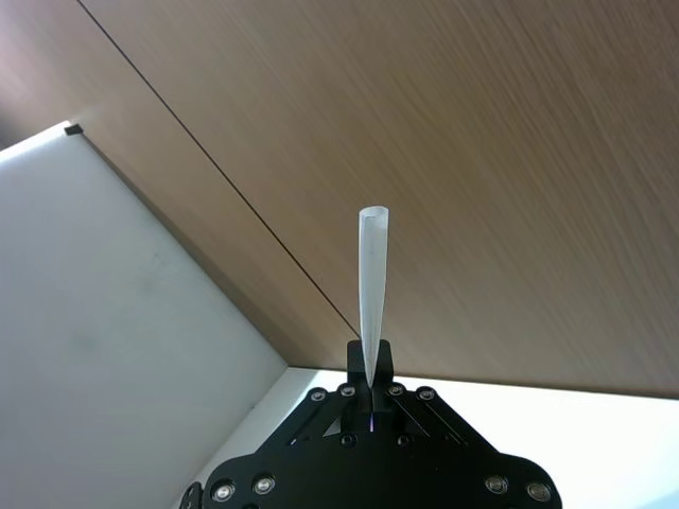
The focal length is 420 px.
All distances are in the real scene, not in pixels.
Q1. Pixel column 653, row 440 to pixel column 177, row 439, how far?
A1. roughly 76.7 cm

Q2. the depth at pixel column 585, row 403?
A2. roughly 41.3 cm

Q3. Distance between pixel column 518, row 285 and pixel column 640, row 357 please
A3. roughly 11.7 cm

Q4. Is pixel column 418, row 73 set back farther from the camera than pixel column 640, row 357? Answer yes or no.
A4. no

